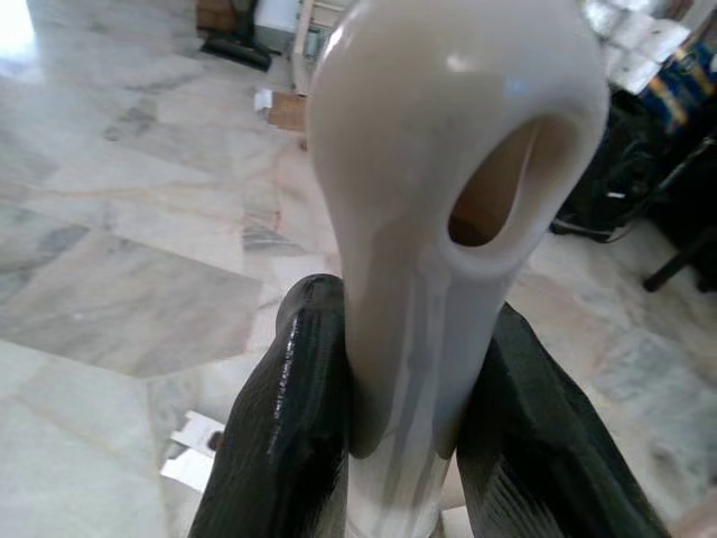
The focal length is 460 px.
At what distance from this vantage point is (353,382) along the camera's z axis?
0.226 feet

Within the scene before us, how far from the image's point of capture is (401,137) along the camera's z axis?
5.7 cm

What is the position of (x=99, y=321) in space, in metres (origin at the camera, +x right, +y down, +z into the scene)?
(-0.490, 0.099, 0.850)

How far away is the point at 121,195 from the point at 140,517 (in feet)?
2.303

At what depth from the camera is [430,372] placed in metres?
0.062

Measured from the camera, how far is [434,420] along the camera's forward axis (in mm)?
69

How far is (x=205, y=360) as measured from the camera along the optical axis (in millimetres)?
855

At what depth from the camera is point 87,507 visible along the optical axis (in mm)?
659

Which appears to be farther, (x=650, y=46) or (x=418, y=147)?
(x=650, y=46)

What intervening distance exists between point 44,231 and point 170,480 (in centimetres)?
58.6

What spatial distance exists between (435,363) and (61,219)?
3.677 feet

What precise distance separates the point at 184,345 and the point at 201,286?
0.142m

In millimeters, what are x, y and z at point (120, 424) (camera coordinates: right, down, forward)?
(-398, 257, 750)

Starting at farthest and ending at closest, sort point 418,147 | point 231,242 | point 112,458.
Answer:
point 231,242 → point 112,458 → point 418,147

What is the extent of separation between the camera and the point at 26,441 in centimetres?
70.3

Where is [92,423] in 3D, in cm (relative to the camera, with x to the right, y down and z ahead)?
(-43.9, 25.3, 74.3)

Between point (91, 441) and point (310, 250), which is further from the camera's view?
point (310, 250)

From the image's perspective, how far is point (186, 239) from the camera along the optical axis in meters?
1.028

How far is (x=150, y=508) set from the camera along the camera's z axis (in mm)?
677

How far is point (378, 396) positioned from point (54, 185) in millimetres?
1198

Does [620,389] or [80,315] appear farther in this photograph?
[620,389]

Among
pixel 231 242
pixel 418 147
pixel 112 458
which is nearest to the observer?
pixel 418 147
